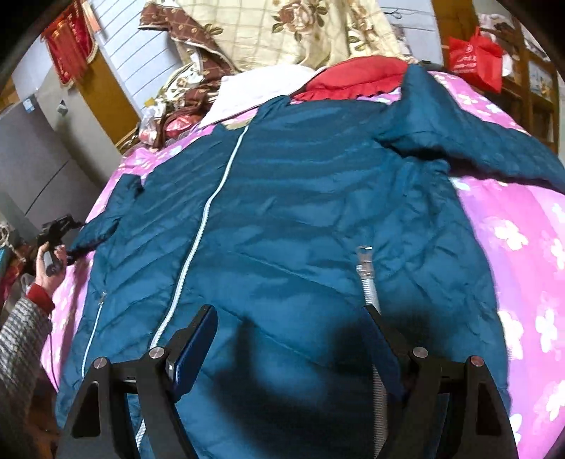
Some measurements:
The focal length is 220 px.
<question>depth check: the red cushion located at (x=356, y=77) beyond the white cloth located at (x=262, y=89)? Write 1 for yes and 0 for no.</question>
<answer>0</answer>
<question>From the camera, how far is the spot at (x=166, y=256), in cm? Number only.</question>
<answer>22.9</answer>
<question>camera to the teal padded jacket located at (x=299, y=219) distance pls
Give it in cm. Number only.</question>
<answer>18.8</answer>
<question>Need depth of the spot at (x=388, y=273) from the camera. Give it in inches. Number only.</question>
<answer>5.3</answer>
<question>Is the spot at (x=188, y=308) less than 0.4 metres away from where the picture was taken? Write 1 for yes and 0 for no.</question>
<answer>1</answer>
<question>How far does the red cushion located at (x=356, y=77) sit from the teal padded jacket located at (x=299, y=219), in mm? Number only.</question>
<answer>497</answer>
